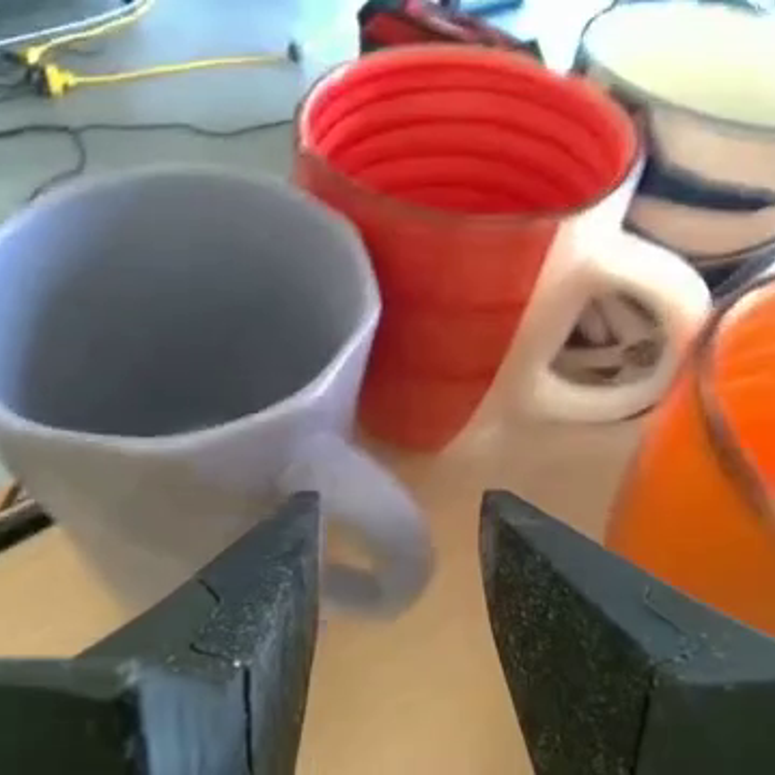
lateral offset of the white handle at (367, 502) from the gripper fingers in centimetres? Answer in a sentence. The lateral move that lines the hand up with the white handle at (367, 502) is 0.4 centimeters left.
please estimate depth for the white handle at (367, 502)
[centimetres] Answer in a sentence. The distance between the lens and the white handle at (367, 502) is 12.6 centimeters.
